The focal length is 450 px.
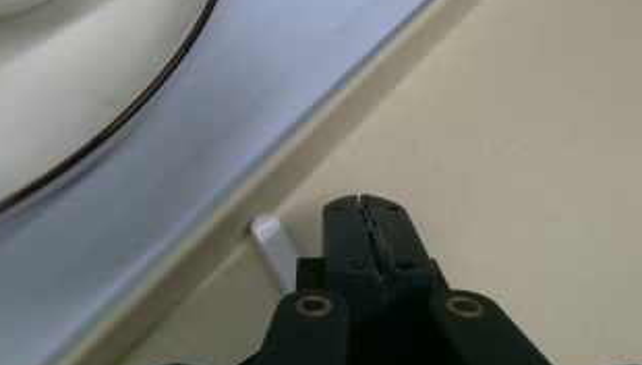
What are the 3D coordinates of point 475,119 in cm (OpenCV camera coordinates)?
(4.8, -1.9, 14.0)

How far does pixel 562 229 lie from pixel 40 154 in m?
0.141

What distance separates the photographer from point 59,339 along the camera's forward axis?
103mm

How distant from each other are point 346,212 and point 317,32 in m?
0.078

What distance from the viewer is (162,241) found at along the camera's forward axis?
0.377ft

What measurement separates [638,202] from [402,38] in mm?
88

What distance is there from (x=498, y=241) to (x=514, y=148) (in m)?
0.031

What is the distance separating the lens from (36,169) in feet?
0.351

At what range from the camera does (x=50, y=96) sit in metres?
0.116

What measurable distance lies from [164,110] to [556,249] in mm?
120

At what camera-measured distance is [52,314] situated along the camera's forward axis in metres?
0.106

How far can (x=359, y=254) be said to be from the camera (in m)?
0.079

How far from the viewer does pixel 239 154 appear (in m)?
0.127

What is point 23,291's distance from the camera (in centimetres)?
10.8

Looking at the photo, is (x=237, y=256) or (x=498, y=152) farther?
(x=498, y=152)

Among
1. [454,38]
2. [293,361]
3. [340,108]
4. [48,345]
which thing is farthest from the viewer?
[454,38]

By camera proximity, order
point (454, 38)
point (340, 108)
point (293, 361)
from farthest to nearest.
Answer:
1. point (454, 38)
2. point (340, 108)
3. point (293, 361)

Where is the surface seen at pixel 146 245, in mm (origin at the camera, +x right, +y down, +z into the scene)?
(-45, 16, 114)

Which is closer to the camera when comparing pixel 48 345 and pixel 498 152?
pixel 48 345

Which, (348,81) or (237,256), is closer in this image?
(237,256)

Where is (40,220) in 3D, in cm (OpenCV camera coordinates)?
(-7.2, 1.0, 11.5)

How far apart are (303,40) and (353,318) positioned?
0.327 feet

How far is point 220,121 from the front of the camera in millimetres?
132
